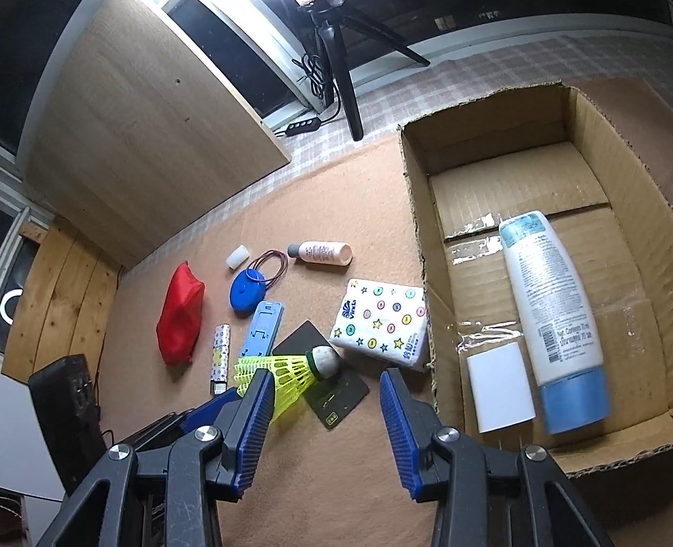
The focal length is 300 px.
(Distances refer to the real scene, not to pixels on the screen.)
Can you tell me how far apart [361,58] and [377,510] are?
23.14 inches

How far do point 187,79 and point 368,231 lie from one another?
328mm

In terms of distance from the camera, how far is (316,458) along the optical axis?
0.692 ft

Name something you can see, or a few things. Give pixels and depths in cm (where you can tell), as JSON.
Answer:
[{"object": "shuttlecock", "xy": [295, 372], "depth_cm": 22.3}, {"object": "blue cap", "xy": [576, 402], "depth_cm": 11.0}, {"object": "tripod", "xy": [336, 57], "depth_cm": 30.3}, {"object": "small white box", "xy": [500, 392], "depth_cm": 14.2}, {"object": "open cardboard box", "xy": [414, 232]}]

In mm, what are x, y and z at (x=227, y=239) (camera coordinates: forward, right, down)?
(422, -158, -51)

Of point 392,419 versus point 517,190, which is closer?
point 392,419

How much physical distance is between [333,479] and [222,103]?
453 mm

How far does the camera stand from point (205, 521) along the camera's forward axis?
0.042 meters

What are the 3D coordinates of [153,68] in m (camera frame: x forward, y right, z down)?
(0.292, -0.248, -0.296)

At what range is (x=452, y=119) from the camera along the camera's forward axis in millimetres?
219

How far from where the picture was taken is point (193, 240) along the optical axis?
0.493m

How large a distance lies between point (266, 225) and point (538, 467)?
0.372 meters

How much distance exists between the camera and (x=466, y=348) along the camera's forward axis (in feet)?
0.618

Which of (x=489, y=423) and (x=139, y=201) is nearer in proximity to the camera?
(x=489, y=423)

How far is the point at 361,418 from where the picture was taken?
0.210m

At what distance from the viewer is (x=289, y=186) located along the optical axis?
389mm

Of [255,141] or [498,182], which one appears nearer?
[498,182]

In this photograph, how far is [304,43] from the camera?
1.166 feet
